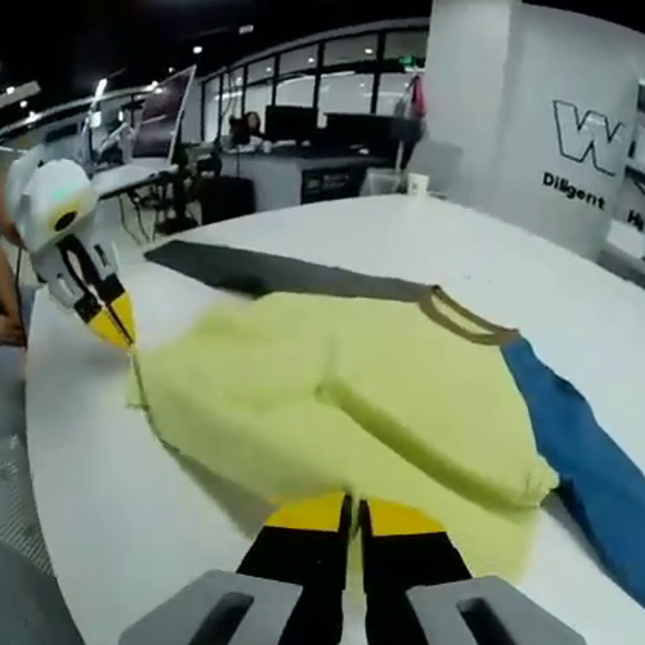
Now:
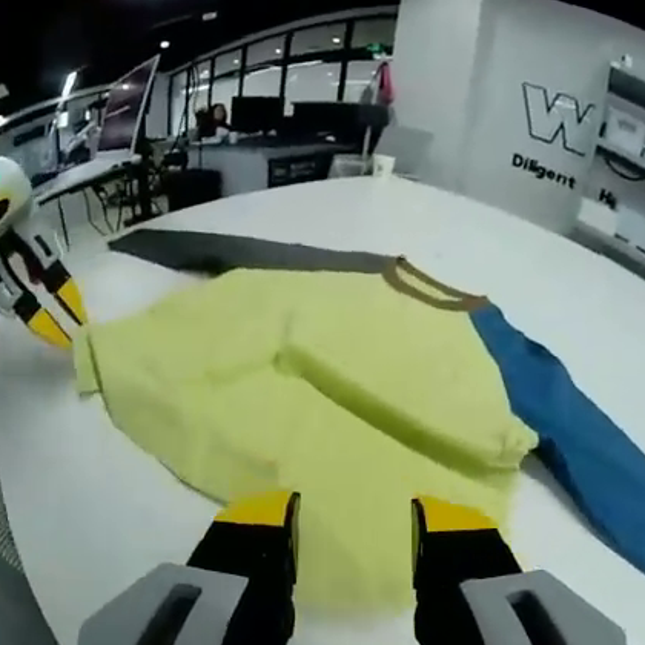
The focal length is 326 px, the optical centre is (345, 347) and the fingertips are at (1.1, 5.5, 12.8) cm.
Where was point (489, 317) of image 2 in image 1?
[519, 351]
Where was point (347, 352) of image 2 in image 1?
[385, 385]
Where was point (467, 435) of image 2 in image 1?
[494, 473]
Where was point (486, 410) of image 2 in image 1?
[512, 448]
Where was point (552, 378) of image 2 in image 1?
[576, 416]
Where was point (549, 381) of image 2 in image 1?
[573, 419]
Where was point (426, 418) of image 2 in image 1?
[456, 455]
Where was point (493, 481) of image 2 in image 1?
[515, 518]
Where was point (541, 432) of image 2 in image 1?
[562, 472]
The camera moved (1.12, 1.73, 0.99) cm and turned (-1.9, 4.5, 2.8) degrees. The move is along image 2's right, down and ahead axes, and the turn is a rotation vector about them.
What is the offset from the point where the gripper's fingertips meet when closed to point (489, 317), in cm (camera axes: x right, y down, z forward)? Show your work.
Match in image 1: (519, 351)
Lens distortion: too large to triangulate
Depth by eye ≈ 32.9 cm
Right of the camera ≈ 15.6 cm
Down from the camera ≈ -3.3 cm
Offset = (right, down, depth) - fingertips = (15.6, -3.3, 32.9) - (1.1, 5.5, 12.8) = (14.5, -8.8, 20.1) cm
Between the fingers? no
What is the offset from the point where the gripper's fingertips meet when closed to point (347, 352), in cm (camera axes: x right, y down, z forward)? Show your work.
Match in image 1: (385, 385)
Lens distortion: small
Without the rotation = (385, 385) rotated by (1.9, -4.5, -2.8) degrees = (361, 373)
Disparity in y = 373 - 352 = 21 px
Pixels from centre = 373 - 347 = 26 px
Depth = (focal length × move down - pixels from centre × move ahead) / disparity = (326 × 1.73 - 26 × 0.99) / 21 = (563.98 - 25.74) / 21 = 538.24 / 21 = 25.6 cm
Right of the camera = (x - centre x) × depth / focal length = (347 - 345) × 25.6 / 326 = 0.2 cm
Down from the camera = (y - centre y) × depth / focal length = (352 - 347) × 25.6 / 326 = 0.4 cm
Offset = (right, down, depth) - fingertips = (0.2, 0.4, 25.6) - (1.1, 5.5, 12.8) = (-0.9, -5.1, 12.8) cm
Between the fingers? no
